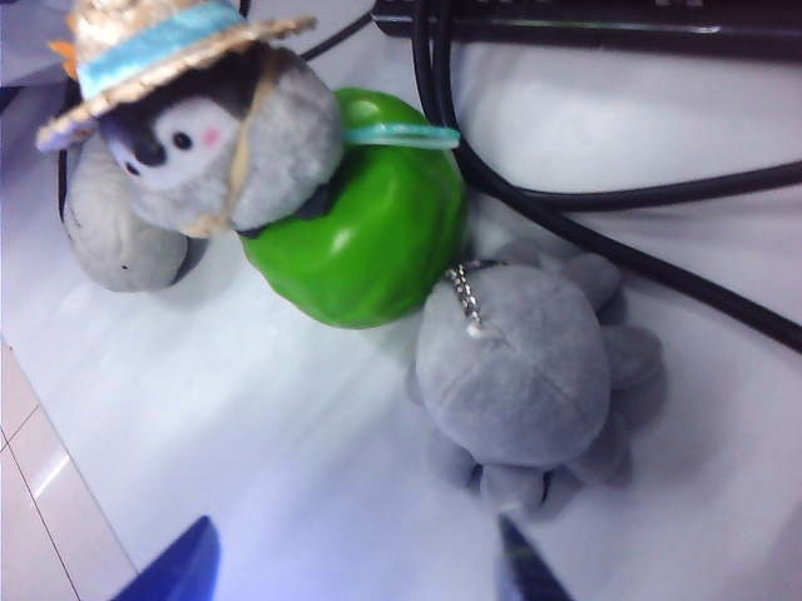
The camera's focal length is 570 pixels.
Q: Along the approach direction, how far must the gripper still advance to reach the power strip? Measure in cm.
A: 14.7 centimeters.
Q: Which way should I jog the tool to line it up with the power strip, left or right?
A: Right.
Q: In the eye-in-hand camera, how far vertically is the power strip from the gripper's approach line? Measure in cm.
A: Up 6.0 centimeters.
